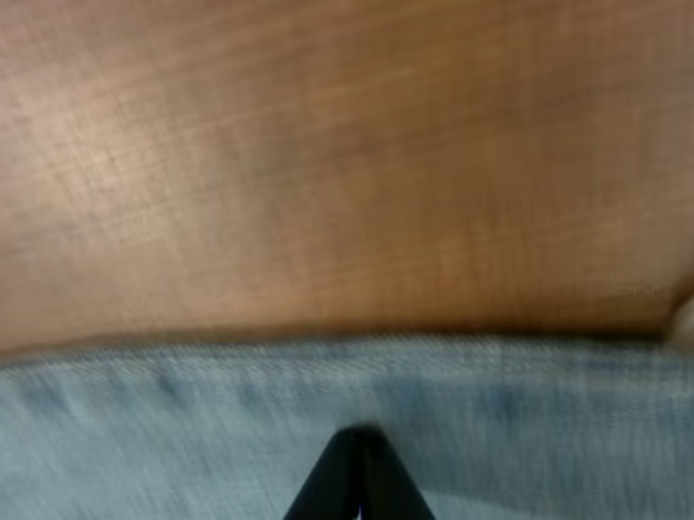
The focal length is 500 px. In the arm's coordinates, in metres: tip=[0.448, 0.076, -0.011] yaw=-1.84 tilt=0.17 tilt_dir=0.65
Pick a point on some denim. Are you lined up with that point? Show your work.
Denim: at (106, 445)
Where the gripper would land: (359, 447)
Gap right in the image ≈ -0.055 m
Gap up in the image ≈ -0.006 m
Image right, in the arm's axes = (cos(yaw), sin(yaw)) = (cos(-1.84), sin(-1.84)) = (-0.266, -0.964)
Image up, in the arm's axes = (-sin(yaw), cos(yaw)) = (0.964, -0.266)
Move = gap right × image right + gap up × image up = -0.055 × (-0.266, -0.964) + (-0.006) × (0.964, -0.266) = (0.009, 0.055) m
Goal = tip + move = (0.448, 0.076) + (0.009, 0.055) = (0.457, 0.131) m
Length of the move = √(0.009² + 0.055²) = 0.056 m
Lined up (within 0.02 m)? 0.056 ≥ 0.02, so no
